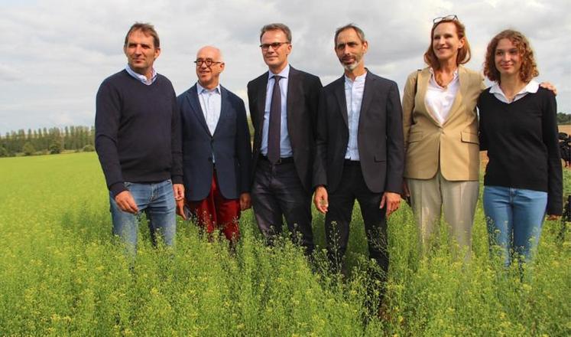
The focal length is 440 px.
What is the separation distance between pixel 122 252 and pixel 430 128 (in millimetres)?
2809

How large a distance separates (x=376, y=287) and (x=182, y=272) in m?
1.87

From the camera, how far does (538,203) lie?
3344 mm

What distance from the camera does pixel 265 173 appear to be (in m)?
4.21

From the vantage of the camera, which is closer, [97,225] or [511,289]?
[511,289]

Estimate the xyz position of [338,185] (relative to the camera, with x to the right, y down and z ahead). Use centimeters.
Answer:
(47, 15, 391)

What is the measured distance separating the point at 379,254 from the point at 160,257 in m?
1.97

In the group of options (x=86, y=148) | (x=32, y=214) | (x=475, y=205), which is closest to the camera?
(x=475, y=205)

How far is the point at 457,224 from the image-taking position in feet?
12.0

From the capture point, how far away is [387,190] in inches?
149

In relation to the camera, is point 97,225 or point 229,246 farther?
point 97,225

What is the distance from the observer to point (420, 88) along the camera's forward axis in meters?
3.68

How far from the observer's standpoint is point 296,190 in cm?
416

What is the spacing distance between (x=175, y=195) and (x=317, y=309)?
1961 millimetres

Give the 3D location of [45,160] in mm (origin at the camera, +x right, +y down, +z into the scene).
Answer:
(-25065, -838, 45719)

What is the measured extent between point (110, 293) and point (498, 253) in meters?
2.94

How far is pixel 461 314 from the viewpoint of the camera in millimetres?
2943

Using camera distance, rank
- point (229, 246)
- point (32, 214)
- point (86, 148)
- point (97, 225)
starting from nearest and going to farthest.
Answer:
1. point (229, 246)
2. point (97, 225)
3. point (32, 214)
4. point (86, 148)

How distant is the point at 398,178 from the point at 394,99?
68cm

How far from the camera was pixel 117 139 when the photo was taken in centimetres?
374

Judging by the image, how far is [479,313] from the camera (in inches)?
110

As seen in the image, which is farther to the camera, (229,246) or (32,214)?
(32,214)

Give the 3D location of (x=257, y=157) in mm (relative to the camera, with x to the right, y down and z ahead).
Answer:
(-275, -108, 4262)
